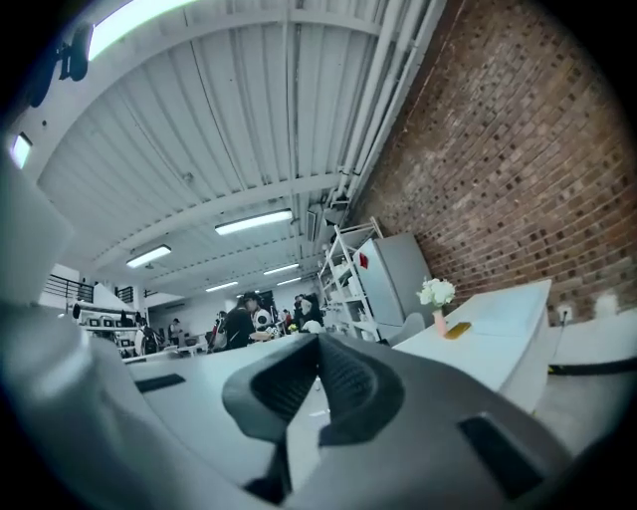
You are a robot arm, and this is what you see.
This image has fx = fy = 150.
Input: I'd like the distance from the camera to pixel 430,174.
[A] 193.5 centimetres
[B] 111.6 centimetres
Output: B
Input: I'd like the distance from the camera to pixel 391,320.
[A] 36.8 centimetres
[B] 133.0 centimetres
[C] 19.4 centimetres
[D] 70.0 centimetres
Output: B
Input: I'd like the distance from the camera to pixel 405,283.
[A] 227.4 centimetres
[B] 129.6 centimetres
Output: B
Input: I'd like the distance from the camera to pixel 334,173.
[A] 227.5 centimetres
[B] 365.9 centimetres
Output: A
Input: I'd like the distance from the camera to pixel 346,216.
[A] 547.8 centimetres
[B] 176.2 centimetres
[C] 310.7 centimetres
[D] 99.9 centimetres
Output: C
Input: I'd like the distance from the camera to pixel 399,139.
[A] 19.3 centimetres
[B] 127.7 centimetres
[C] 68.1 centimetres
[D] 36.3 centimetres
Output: B
